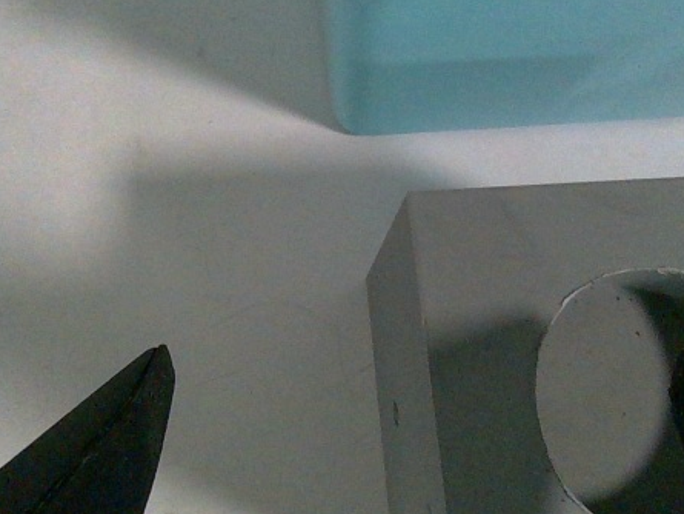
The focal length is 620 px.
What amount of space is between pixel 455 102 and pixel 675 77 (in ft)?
0.220

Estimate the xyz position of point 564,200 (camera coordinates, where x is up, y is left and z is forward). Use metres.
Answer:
(0.011, -0.045, 0.123)

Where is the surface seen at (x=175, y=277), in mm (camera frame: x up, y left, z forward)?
(-6, 52, 194)

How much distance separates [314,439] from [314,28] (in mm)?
142

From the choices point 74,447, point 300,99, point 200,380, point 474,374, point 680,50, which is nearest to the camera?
point 74,447

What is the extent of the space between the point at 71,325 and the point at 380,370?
0.094m

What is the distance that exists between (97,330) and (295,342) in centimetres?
6.0

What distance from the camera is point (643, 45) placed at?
0.157 metres

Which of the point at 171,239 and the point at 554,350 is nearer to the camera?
the point at 554,350

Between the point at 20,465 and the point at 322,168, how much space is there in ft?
0.483

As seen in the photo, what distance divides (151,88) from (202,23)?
0.031 m

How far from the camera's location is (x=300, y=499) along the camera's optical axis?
0.180 m

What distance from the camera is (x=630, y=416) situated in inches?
4.55

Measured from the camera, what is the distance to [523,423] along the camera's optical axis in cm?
11.0

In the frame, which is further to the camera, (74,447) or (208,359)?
(208,359)

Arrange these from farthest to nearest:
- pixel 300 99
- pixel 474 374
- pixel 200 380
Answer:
pixel 300 99
pixel 200 380
pixel 474 374

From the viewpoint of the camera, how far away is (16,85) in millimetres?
206

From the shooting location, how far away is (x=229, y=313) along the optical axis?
0.632 ft

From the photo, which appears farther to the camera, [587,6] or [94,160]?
[94,160]

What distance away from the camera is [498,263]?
118mm

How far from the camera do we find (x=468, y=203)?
0.121m

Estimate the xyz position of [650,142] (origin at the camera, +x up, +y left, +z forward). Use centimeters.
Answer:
(4.2, -11.3, 21.8)

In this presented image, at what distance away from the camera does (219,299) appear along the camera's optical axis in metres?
0.193
